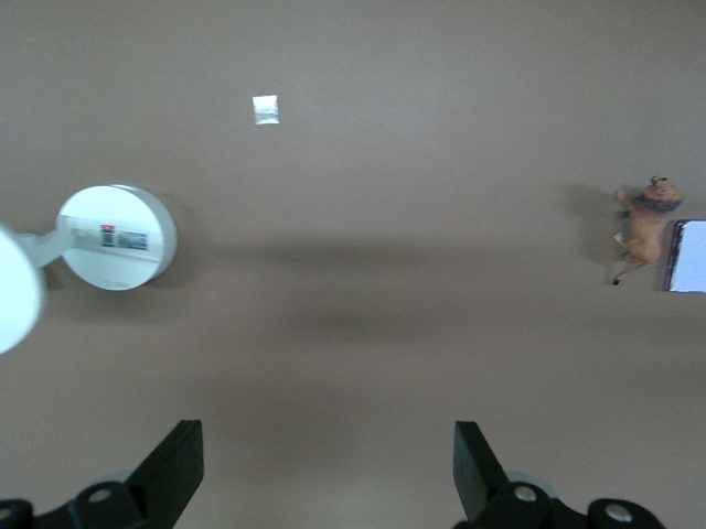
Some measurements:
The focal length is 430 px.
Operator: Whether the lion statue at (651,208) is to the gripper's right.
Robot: yep
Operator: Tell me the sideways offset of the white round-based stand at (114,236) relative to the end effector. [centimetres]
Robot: left by 26.2 centimetres
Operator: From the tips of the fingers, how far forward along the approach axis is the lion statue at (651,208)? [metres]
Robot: approx. 0.280 metres
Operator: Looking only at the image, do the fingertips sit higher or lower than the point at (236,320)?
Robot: lower
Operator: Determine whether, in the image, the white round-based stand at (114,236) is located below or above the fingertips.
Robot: above
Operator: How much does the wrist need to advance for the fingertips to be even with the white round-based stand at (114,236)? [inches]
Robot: approx. 12.6 inches
